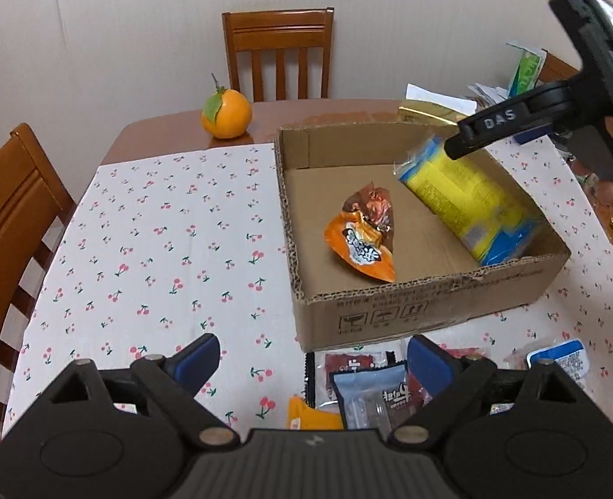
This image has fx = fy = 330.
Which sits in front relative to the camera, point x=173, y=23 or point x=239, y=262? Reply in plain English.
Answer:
point x=239, y=262
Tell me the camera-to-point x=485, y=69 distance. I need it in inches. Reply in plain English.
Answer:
About 45.6 inches.
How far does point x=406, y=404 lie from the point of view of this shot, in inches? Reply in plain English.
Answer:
About 7.6 inches from the camera.
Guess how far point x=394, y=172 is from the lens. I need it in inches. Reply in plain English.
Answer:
About 16.4 inches from the camera.
